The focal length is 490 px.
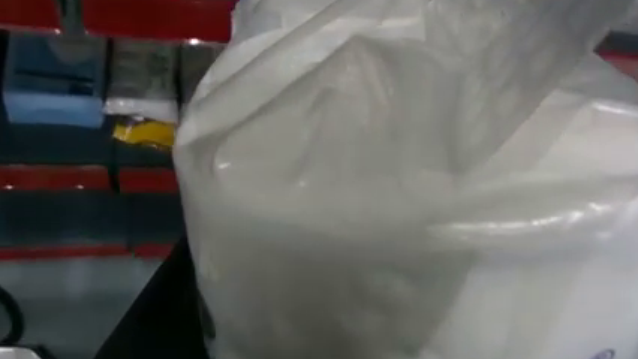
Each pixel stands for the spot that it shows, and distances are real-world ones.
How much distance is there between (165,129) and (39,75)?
0.572ft

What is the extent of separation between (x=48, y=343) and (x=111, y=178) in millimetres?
543

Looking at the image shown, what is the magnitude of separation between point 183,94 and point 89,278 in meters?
0.588

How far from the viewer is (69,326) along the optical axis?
1085 mm

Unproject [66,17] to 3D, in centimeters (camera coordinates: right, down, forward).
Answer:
(-18.2, -11.7, 37.1)

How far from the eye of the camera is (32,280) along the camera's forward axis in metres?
1.076

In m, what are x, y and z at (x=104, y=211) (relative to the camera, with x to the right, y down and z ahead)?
(-0.458, 0.070, 1.079)

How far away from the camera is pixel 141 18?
375 mm

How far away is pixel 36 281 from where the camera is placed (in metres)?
1.079

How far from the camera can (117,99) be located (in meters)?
0.721

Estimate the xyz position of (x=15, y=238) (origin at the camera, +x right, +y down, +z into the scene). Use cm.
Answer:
(-61.1, 12.1, 102.5)

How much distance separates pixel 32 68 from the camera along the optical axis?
69.5 cm

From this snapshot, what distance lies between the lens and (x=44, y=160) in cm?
71.7

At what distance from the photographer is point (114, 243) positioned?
1078mm

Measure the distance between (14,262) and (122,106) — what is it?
0.573 metres

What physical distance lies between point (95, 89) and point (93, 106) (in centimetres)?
2.5

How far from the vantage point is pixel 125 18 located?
37.4 centimetres
